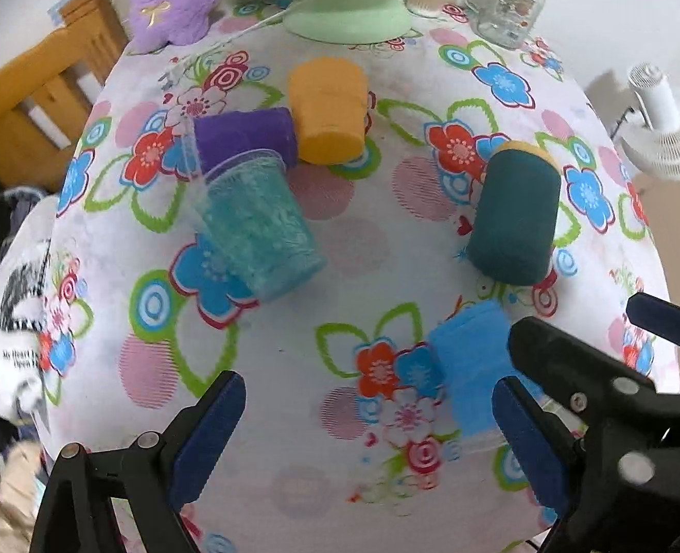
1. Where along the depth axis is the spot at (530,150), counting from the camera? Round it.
20 cm
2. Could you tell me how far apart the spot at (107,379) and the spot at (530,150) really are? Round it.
39 cm
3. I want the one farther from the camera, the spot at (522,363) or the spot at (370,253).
the spot at (370,253)
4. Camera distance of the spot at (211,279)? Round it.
23 cm
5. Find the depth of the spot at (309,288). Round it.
23 cm
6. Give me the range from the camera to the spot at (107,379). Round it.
20 cm
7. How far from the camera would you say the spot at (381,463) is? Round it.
19 cm
